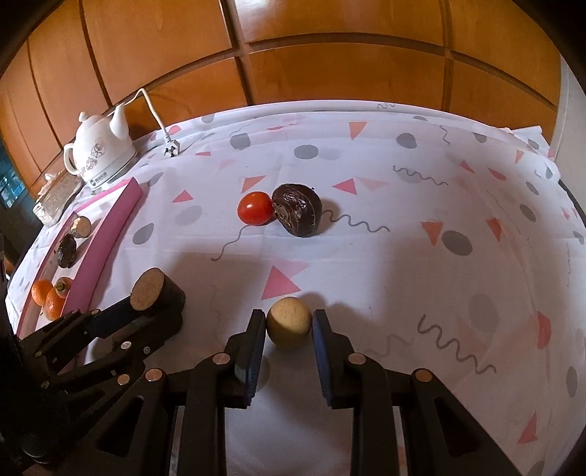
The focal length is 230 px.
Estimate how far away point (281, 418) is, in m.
0.097
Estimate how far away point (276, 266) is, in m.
0.163
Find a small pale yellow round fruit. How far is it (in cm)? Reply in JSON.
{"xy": [288, 322], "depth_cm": 10.9}
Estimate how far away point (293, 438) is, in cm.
8.8
